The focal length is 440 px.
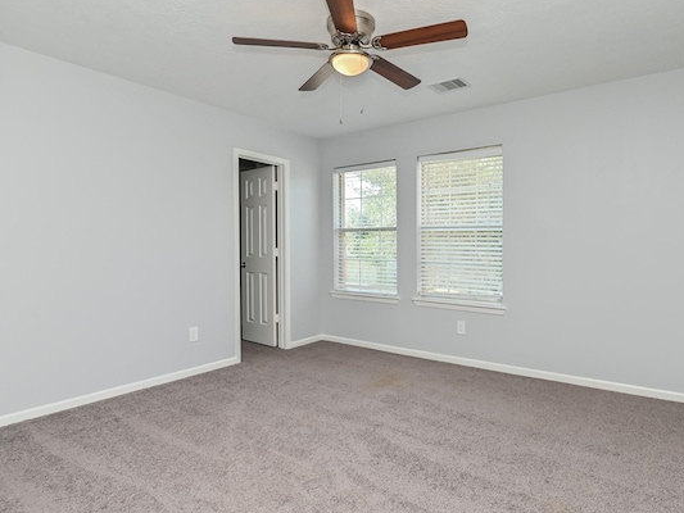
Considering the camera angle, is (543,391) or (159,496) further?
(543,391)

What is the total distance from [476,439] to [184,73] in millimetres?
3313

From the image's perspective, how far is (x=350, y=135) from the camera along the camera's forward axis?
5.12 meters

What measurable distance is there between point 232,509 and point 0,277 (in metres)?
2.22

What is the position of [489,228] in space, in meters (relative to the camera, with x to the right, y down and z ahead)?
(1.41, -0.26, 4.11)

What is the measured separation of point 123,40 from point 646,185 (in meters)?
3.87

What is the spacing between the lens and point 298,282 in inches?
203

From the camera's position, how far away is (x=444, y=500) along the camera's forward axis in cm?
201

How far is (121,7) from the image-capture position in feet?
8.03

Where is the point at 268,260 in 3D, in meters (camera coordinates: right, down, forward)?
(-0.84, 0.05, 5.11)

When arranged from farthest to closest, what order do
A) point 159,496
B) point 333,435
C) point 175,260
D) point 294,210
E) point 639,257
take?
point 294,210 > point 175,260 > point 639,257 > point 333,435 > point 159,496

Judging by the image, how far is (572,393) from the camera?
3411mm

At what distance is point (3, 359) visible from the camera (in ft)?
9.67

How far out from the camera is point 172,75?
341 cm

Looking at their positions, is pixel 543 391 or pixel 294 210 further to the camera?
pixel 294 210

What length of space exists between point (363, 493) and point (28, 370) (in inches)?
96.6

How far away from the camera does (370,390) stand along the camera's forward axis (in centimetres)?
356

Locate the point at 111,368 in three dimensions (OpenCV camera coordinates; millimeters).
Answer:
(-1800, 877, 3487)

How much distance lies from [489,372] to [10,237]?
3.90m

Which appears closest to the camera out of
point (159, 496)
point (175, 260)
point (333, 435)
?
point (159, 496)

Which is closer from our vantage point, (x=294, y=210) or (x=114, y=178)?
(x=114, y=178)

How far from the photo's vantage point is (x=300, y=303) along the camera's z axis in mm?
5201

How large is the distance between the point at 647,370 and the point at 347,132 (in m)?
3.73
